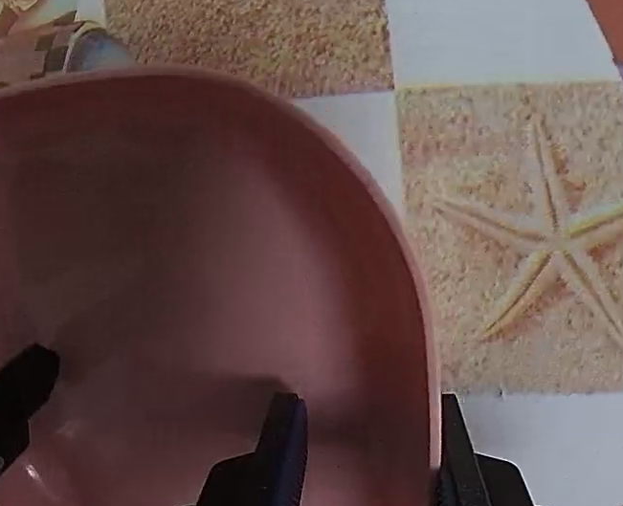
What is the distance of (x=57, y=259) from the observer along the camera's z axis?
131mm

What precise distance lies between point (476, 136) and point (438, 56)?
0.017 m

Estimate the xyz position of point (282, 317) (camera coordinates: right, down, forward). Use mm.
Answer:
(-6, 13, 121)

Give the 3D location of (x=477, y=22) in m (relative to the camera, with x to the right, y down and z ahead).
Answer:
(0.031, -0.045, 0.104)

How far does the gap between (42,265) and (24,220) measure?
12 millimetres

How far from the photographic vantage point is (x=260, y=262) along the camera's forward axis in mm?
118

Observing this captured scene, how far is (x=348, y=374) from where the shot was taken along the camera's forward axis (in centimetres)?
11.9

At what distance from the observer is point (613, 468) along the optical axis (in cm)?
12.2

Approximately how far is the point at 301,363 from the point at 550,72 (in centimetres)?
7.8

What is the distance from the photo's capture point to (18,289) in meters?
0.136

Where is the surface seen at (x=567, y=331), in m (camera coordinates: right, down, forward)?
(0.054, 0.017, 0.117)

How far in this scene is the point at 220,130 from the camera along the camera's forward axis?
0.348 ft

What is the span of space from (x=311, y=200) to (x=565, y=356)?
0.065 m

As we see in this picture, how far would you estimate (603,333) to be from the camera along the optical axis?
0.374ft

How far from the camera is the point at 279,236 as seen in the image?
114mm

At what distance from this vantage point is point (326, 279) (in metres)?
0.113

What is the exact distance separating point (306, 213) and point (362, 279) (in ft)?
0.052
